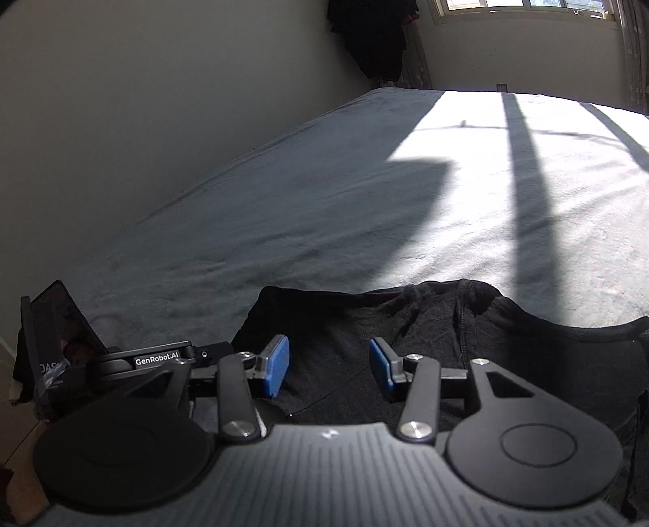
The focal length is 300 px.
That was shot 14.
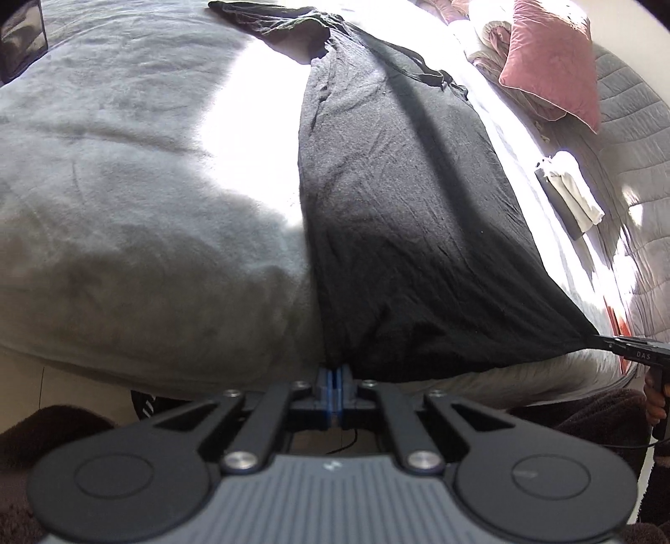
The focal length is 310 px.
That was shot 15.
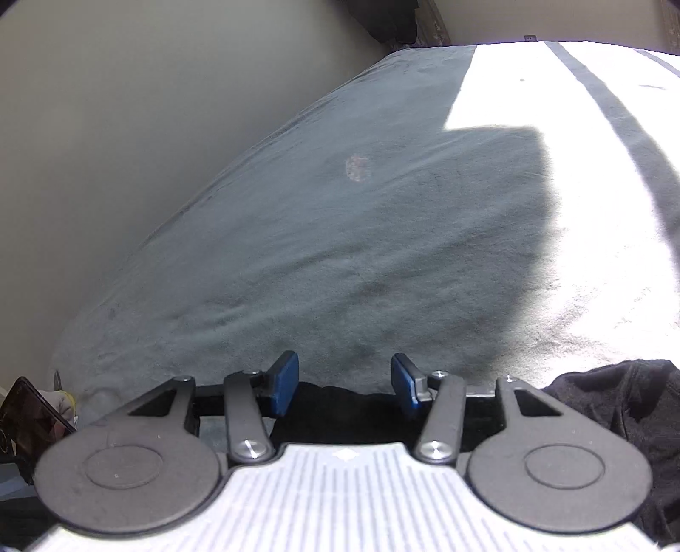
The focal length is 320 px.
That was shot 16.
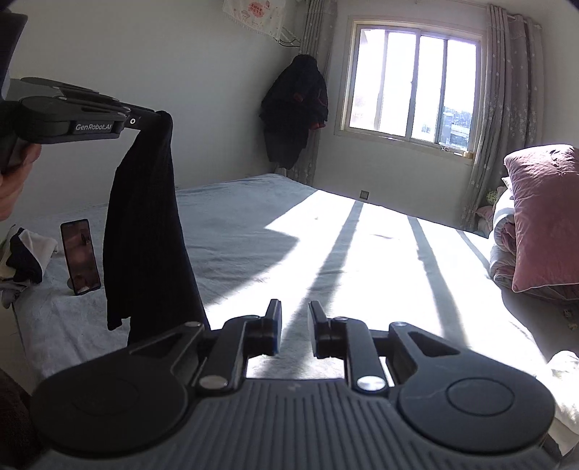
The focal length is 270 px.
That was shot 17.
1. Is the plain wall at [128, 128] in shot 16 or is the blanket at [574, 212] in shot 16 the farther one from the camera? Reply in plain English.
That's the plain wall.
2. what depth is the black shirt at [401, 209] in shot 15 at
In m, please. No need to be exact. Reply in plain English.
Somewhere near 0.24 m.
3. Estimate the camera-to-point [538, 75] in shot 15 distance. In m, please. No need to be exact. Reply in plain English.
Looks like 0.67 m.
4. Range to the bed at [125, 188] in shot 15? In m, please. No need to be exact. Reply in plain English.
It's 0.14 m away.
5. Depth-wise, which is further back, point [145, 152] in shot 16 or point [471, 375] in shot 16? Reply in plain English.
Point [145, 152] in shot 16 is farther.
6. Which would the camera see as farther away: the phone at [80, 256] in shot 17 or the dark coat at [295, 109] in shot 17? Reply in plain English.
The dark coat is further.
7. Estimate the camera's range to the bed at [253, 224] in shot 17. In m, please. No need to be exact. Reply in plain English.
Roughly 0.97 m.
